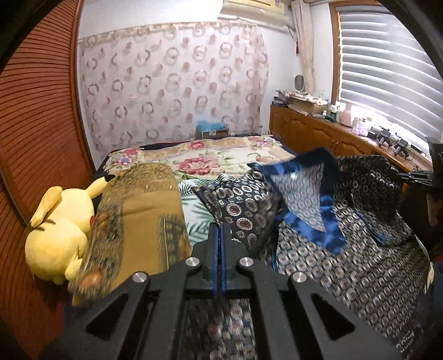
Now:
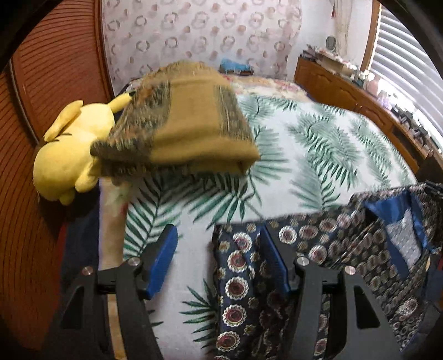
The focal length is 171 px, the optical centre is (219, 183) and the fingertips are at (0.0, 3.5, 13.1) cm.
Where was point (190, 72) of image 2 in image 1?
[144, 185]
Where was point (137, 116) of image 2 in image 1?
[99, 250]
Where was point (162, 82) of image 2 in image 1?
[115, 208]
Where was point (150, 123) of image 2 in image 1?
[109, 262]
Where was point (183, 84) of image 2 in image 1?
[132, 213]
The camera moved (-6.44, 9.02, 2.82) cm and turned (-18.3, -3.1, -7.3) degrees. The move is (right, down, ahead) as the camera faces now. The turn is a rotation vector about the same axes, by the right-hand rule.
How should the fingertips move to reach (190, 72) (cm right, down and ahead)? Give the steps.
In image 1: (144, 185)
Lens distortion: too large to triangulate
Depth: about 24.8 cm
Right of the camera: about -5.1 cm
Down from the camera: about -19.5 cm
Offset = (right, down, depth) - fingertips = (-5.1, -19.5, 24.8) - (0.0, 3.5, 13.1) = (-5.1, -23.0, 11.7) cm
Would the fingertips close on that exact spot? no
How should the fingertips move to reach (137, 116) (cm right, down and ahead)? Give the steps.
In image 1: (99, 250)
Lens distortion: too large to triangulate
Depth: about 17.4 cm
Right of the camera: about -9.8 cm
Down from the camera: about -8.0 cm
Offset = (right, down, depth) - fingertips = (-9.8, -8.0, 17.4) - (0.0, 3.5, 13.1) = (-9.8, -11.5, 4.3) cm
Would the fingertips close on that exact spot? no
